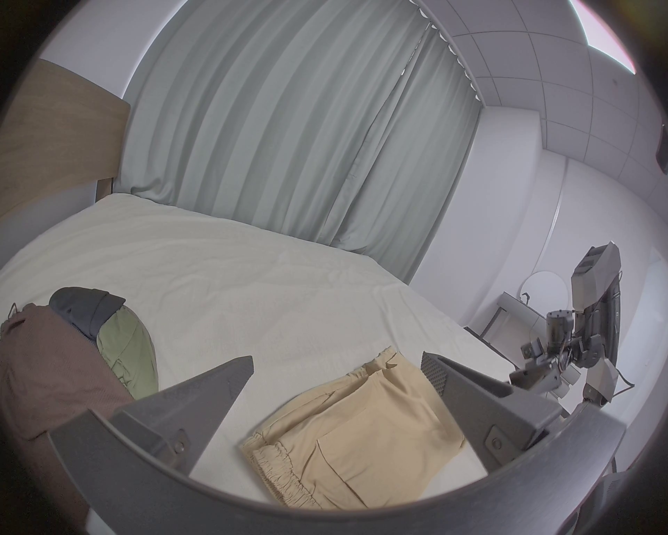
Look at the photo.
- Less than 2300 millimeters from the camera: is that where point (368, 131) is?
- Yes
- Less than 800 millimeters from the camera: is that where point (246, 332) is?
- Yes
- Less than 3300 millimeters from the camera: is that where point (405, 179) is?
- Yes
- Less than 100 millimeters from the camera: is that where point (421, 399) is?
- No
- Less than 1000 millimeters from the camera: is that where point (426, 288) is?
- No
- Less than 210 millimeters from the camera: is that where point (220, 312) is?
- No
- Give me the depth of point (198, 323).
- 287 millimeters
